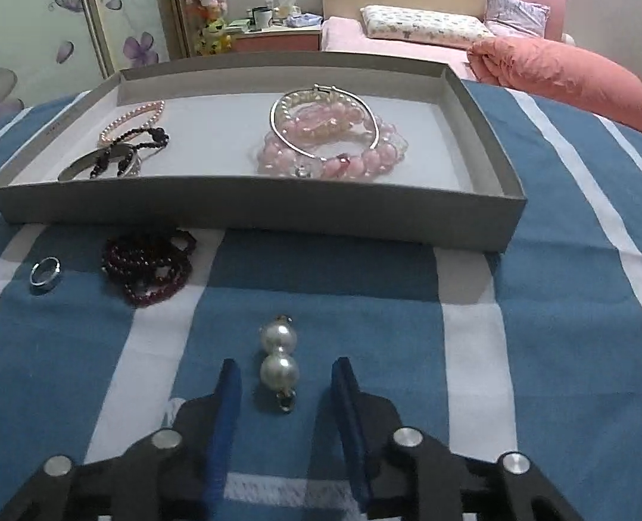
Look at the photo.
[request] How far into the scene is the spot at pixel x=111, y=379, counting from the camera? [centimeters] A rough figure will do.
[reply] 12 cm
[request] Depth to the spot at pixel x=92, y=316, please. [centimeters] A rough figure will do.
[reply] 14 cm
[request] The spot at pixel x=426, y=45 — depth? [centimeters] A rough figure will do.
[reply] 145 cm
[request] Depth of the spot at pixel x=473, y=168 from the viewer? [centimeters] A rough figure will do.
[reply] 21 cm
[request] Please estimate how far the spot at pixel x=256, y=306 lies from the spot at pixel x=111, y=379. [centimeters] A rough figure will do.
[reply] 7 cm
